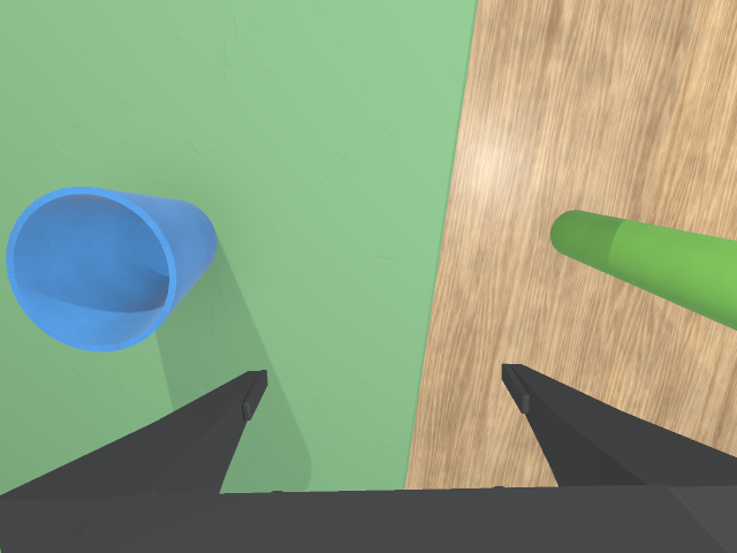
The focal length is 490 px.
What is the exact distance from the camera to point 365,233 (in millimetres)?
289

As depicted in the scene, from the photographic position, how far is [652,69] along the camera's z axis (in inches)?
34.49

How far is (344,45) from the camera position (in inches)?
10.50

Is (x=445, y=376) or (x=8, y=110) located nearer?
(x=8, y=110)

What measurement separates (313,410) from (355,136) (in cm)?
17.3

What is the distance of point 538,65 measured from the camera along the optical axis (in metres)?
0.874

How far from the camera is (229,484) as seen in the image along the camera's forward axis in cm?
32.6

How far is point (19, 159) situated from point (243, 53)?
0.473 feet

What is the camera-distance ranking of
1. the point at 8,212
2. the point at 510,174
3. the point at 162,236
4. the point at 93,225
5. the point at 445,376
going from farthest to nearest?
the point at 445,376
the point at 510,174
the point at 8,212
the point at 93,225
the point at 162,236

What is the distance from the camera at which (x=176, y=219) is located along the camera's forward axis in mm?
227

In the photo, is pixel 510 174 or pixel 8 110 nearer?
pixel 8 110

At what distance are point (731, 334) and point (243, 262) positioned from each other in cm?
107.5

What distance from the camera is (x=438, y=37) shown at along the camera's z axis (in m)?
0.266

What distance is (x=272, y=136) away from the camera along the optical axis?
0.909ft

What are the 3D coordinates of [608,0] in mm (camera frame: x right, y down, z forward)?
(421, -484, 851)

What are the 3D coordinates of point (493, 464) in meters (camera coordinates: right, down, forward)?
(0.270, 0.407, 1.048)

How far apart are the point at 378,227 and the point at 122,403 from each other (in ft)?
0.656

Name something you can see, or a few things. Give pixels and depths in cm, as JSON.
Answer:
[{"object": "cup", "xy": [106, 264], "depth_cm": 25.8}]
